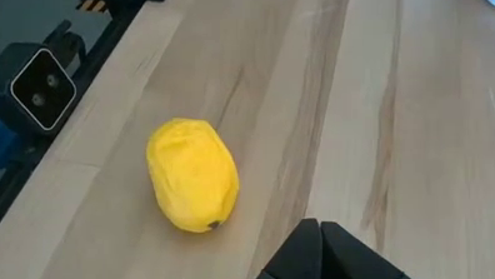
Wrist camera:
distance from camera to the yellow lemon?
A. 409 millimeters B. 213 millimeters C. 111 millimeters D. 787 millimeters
B. 213 millimeters
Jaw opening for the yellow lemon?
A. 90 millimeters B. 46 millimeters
B. 46 millimeters
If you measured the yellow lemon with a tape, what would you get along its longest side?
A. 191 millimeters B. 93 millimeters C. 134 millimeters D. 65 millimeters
D. 65 millimeters
